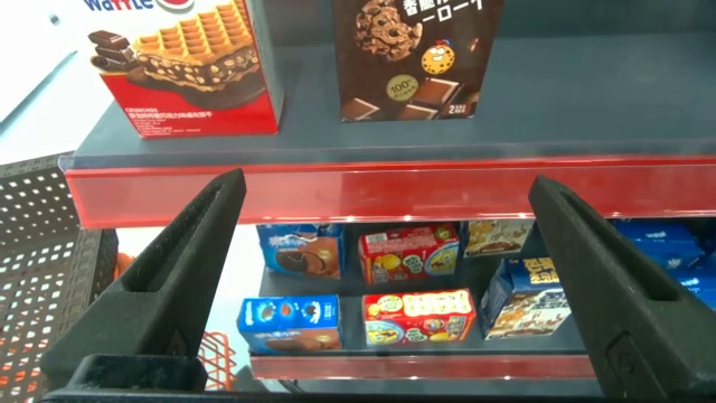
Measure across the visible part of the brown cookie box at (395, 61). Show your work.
Physical size ≈ 8.7 cm
Endpoints: (337, 61), (487, 61)
Size in pixels = 487 − 337 = 150 px
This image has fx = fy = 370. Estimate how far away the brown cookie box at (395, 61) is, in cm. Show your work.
Distance = focal length × physical size ÷ size in pixels = 370 × 8.7 ÷ 150 = 21.5 cm
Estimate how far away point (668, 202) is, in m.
0.228
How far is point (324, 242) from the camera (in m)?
0.567
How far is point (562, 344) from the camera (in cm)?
53.2
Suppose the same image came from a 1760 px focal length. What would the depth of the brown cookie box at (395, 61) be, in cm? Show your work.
Distance = focal length × physical size ÷ size in pixels = 1760 × 8.7 ÷ 150 = 102.1 cm
